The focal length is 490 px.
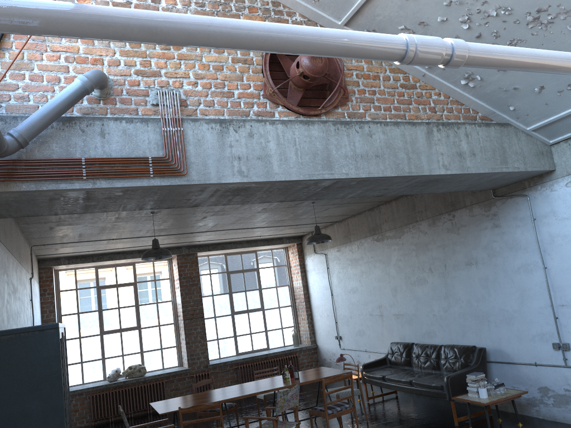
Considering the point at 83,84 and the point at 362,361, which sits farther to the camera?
the point at 362,361

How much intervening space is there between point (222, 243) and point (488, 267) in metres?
7.29

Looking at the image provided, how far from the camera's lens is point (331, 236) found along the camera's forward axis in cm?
1262

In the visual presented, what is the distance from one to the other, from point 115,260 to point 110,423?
373cm

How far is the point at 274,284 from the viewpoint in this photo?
14.6m

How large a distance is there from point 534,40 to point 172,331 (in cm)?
1094

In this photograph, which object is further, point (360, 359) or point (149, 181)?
point (360, 359)

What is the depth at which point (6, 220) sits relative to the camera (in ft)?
20.3

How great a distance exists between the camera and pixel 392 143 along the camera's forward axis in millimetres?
5741

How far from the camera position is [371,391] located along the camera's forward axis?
1062cm

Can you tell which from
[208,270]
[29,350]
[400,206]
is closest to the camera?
[29,350]

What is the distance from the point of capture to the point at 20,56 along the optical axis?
4.46 metres

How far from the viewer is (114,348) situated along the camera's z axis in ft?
41.1

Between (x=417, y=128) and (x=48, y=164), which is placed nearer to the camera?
(x=48, y=164)

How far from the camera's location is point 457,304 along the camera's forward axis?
8617 millimetres

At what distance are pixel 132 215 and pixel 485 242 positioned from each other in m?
5.75

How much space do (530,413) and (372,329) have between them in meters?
4.16

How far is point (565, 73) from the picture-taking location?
2223mm

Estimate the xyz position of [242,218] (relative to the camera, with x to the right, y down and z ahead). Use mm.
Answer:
(-850, 83, 9854)

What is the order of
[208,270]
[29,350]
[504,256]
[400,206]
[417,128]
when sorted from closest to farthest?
[29,350] → [417,128] → [504,256] → [400,206] → [208,270]

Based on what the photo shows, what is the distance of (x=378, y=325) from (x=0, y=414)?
8624mm

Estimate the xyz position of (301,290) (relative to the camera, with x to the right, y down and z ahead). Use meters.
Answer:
(0.45, 2.17, 14.12)

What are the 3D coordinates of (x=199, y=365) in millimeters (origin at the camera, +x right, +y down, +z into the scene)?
(-2165, 3829, 12507)
